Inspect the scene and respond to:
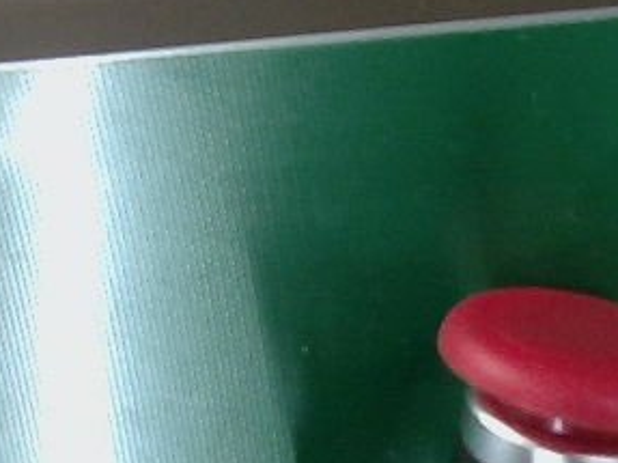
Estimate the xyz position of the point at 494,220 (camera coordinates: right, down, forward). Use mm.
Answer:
(28, -2, 150)

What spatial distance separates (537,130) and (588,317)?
2.9 cm

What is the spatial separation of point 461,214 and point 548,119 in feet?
0.06

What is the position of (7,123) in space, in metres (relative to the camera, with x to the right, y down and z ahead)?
(-0.045, -0.016, 0.159)

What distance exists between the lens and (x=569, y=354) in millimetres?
133

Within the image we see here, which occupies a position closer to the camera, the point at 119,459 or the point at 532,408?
the point at 532,408

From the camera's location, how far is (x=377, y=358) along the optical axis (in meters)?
0.16

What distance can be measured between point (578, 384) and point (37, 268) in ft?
0.28

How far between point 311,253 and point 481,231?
2.6 cm

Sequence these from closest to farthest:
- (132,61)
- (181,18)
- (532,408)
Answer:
(532,408)
(132,61)
(181,18)

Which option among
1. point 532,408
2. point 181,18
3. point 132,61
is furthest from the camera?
point 181,18

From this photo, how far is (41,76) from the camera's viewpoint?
0.16 meters

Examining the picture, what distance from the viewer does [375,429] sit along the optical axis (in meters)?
0.16

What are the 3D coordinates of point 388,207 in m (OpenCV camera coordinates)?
(0.012, -0.004, 0.152)

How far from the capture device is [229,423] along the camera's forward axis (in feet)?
0.53

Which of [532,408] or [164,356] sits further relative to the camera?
[164,356]

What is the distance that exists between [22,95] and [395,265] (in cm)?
6.1

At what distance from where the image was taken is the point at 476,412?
141mm

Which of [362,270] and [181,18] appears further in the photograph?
[181,18]

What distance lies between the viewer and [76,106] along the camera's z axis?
0.516 feet

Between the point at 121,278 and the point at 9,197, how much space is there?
0.02 metres

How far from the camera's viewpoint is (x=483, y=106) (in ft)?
0.48

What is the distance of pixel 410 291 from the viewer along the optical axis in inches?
6.05
